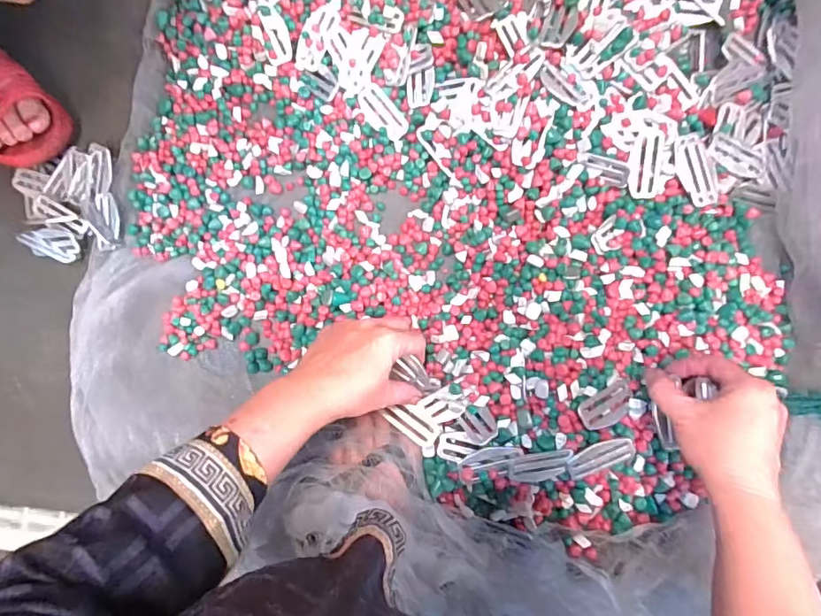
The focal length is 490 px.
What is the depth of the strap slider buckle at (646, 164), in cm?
45.1
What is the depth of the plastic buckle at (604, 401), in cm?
43.4
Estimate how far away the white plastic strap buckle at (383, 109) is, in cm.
48.6
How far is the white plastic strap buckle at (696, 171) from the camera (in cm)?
44.5
